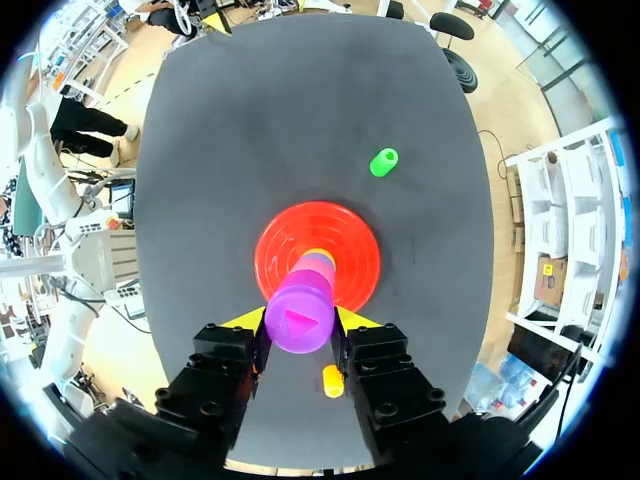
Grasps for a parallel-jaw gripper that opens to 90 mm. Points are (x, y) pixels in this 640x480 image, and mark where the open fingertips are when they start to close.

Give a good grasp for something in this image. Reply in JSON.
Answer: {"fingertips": [[369, 152], [394, 175]]}

